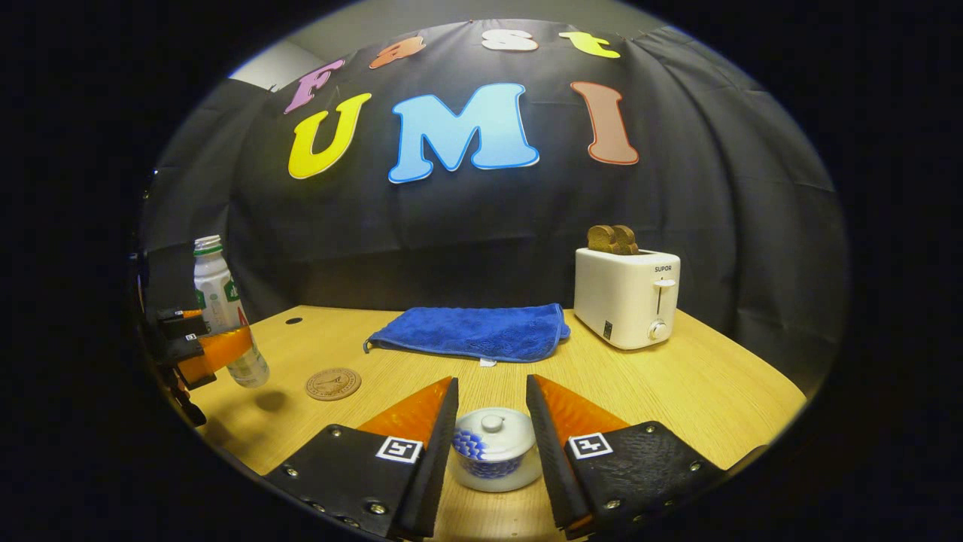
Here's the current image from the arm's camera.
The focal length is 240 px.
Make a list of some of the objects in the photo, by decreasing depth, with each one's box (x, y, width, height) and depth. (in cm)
yellow letter U: [288, 93, 84, 85], 50.2 cm
brown letter I: [570, 81, 69, 84], 49.1 cm
blue letter M: [389, 84, 150, 100], 48.7 cm
blue towel: [363, 303, 207, 59], 38.1 cm
white toaster: [574, 248, 106, 101], 30.9 cm
round wooden coaster: [305, 367, 56, 34], 26.7 cm

